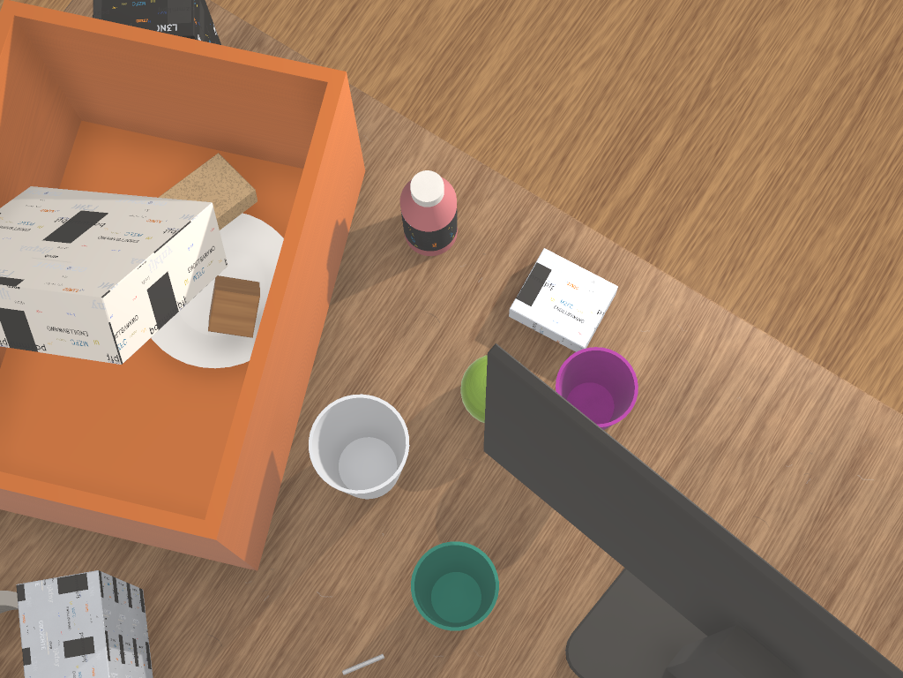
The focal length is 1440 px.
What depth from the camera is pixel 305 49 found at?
2484 millimetres

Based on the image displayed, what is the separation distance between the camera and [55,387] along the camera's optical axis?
1.355 metres

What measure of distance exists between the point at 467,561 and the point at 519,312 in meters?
0.242

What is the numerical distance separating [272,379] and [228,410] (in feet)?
0.607

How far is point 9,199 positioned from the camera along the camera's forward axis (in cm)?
129.3

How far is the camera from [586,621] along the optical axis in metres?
1.284

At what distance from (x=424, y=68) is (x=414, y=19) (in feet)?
0.308

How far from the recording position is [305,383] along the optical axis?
1341mm

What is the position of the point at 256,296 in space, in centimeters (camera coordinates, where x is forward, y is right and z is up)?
(131.3, -17.8, 3.9)

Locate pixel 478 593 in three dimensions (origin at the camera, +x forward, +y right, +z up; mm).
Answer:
(1298, 24, -230)

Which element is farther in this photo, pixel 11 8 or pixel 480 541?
pixel 480 541

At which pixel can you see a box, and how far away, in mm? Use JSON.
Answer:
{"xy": [100, 269], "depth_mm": 1114}

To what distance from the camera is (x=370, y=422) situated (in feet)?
4.252

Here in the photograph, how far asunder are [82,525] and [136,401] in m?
0.132

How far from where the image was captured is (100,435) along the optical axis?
4.402 ft

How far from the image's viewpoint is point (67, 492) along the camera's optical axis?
1.109 meters

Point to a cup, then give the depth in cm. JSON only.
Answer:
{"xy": [454, 585], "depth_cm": 130.0}

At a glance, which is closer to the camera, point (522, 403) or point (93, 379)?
point (522, 403)

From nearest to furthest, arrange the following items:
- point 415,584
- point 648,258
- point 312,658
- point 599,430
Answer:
point 599,430 → point 415,584 → point 312,658 → point 648,258
